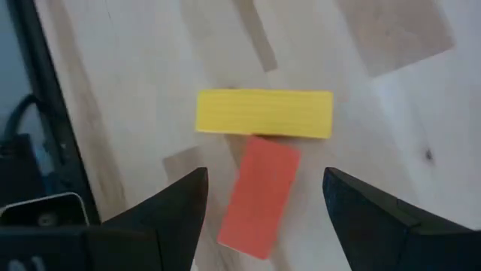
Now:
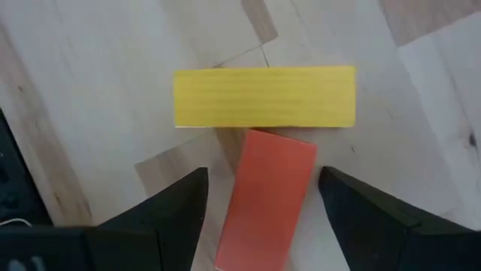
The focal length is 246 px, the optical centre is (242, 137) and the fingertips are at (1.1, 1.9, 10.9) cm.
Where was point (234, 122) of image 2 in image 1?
[240, 130]
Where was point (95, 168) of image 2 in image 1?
[131, 160]
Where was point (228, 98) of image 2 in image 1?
[236, 110]
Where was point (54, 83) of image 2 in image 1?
[107, 93]
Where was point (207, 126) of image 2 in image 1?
[219, 131]
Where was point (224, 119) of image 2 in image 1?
[233, 127]
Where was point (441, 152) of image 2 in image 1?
[403, 163]
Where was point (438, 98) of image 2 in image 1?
[402, 120]
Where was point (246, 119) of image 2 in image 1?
[248, 128]
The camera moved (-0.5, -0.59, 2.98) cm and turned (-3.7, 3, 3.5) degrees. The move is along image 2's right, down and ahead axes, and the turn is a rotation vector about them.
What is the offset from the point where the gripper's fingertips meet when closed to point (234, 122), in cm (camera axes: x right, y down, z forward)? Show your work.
Match in image 1: (240, 130)
Lens distortion: small
With the camera's turn undone = (240, 130) rotated by (3.7, -3, -3.5) degrees = (226, 115)
Disparity in x = 226 − 234 = -8 px, too small to triangulate
Depth by eye ≈ 9.0 cm
Right of the camera = (x − centre x) × depth / focal length = (234 − 242) × 9.0 / 246 = -0.3 cm
Down from the camera = (y − centre y) × depth / focal length = (122 − 137) × 9.0 / 246 = -0.5 cm
From the fingertips = (right, down, depth) − fingertips = (-0.3, -0.5, 9.0) − (1.1, 1.9, 10.9) = (-1.4, -2.4, -1.9) cm
Between the fingers? no
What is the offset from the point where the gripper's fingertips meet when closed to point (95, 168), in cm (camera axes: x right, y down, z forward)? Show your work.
Match in image 1: (131, 160)
Lens distortion: small
With the camera's turn undone = (131, 160) rotated by (3.7, -3, -3.5) degrees = (117, 152)
Disparity in x = 117 − 95 = 22 px
Pixels from centre = 117 − 242 = -125 px
Depth = (focal length × move right − pixels from centre × move ahead) / disparity = (246 × (-0.5) − (-125) × 2.98) / 22 = (-123 − (-372.5)) / 22 = 249.5 / 22 = 11.3 cm
Right of the camera = (x − centre x) × depth / focal length = (95 − 242) × 11.3 / 246 = -6.8 cm
Down from the camera = (y − centre y) × depth / focal length = (168 − 137) × 11.3 / 246 = 1.4 cm
From the fingertips = (right, down, depth) − fingertips = (-6.8, 1.4, 11.3) − (1.1, 1.9, 10.9) = (-7.9, -0.5, 0.4) cm
Between the fingers? no
